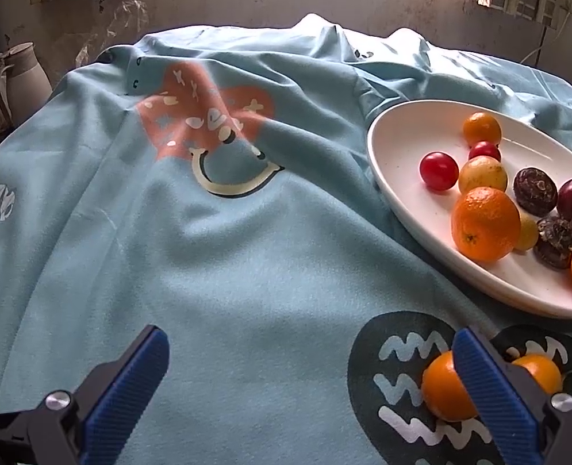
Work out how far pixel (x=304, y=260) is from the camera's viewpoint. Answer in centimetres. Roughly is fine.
21 centimetres

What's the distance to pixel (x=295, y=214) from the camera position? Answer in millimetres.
231 millimetres

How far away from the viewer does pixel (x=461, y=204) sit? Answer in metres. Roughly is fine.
0.19 metres

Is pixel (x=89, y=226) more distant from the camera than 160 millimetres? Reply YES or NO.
YES

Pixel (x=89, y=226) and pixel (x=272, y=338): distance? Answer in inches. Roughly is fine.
5 inches

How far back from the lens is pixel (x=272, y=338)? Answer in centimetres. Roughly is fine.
17 centimetres

